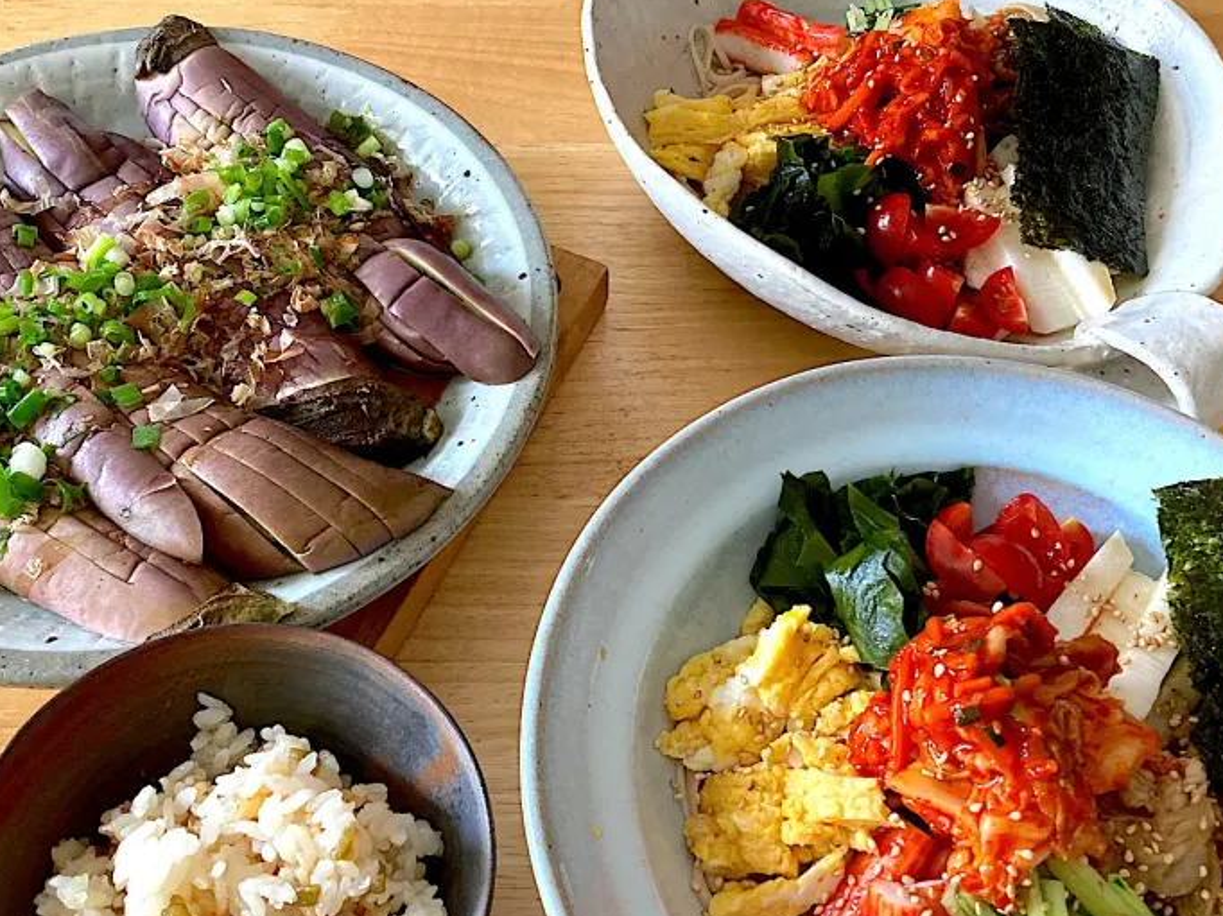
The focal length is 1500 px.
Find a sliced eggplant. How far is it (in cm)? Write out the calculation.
Location: (447, 314)
Opposite edges: (368, 259), (528, 371)
Size in the image = √((528 - 368)² + (371 - 259)²) = 195 px
True size ≈ 5.1 cm
Depth = focal length × true size / size in the image = 1500 × 5.1 / 195 = 39.2 cm
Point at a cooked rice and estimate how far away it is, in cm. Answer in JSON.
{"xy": [239, 915], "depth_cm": 29.2}
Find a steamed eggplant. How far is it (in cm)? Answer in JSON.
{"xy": [155, 352], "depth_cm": 39.4}
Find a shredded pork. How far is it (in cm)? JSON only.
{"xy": [1222, 864], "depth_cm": 31.4}
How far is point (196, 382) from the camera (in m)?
0.395
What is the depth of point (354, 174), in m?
0.419
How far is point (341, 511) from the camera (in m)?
0.353
